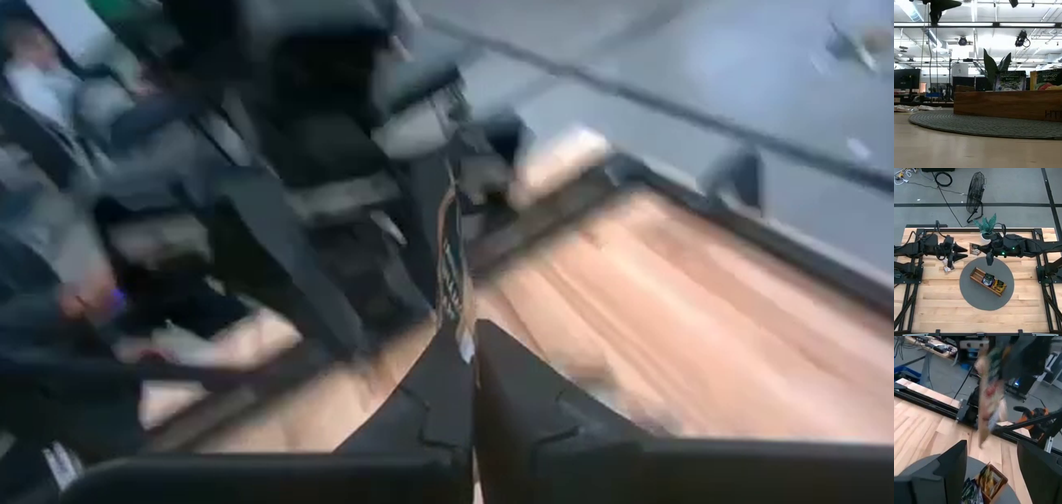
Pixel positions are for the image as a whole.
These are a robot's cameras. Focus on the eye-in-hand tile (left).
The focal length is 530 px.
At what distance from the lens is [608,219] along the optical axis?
2.165 feet

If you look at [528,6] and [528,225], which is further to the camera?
[528,6]

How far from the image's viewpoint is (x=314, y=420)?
581 mm

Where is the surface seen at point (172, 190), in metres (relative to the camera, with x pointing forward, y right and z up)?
(0.192, -0.103, 0.023)

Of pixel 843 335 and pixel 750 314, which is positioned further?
pixel 750 314

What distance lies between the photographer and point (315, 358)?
61.9 centimetres

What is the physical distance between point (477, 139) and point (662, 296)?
374 millimetres

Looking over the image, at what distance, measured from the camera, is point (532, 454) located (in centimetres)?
6.4

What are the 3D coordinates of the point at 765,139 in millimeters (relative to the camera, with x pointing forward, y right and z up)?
(2027, 1185, 422)

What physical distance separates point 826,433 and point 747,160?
30.7cm

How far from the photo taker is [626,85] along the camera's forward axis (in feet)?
8.798

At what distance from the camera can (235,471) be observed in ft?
0.110

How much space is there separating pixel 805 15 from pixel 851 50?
0.429 m

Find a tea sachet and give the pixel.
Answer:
(454,264)

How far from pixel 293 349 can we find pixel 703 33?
2905 millimetres

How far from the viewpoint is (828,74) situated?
217.5 centimetres

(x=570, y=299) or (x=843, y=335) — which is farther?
(x=570, y=299)

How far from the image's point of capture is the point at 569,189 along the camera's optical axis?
2.312 ft
